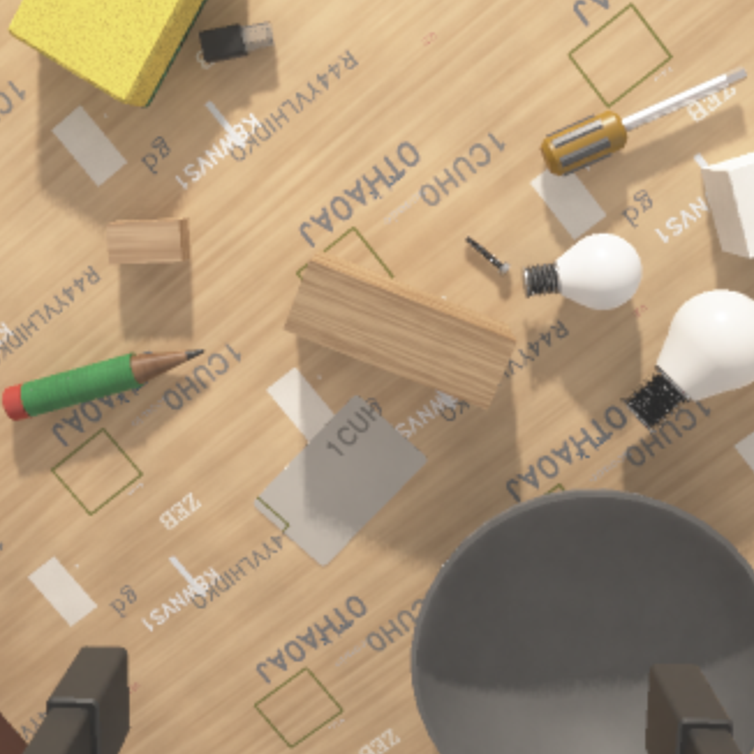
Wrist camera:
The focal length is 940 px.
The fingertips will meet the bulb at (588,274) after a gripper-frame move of 9.5 centimetres right, 4.4 centimetres up and 29.7 centimetres forward.
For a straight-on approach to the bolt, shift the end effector 4.8 centimetres right and 5.1 centimetres up.
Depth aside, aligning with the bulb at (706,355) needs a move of 15.0 centimetres right and 0.7 centimetres up.
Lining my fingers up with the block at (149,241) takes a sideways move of 12.4 centimetres left.
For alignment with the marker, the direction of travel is left.
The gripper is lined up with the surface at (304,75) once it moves 4.6 centimetres left and 14.2 centimetres up.
